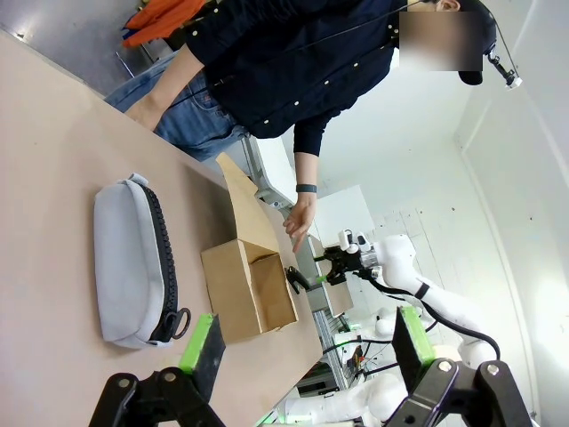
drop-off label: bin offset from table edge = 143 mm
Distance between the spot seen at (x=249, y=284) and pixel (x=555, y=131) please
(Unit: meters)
2.27
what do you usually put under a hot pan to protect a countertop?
a trivet
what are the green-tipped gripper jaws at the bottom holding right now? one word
Nothing
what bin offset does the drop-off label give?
The label gives a bin offset of 143 mm.
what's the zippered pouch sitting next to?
It's next to an open cardboard box on the table.
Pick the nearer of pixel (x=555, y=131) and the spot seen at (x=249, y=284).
spot seen at (x=249, y=284)
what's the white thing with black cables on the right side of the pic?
a robot arm
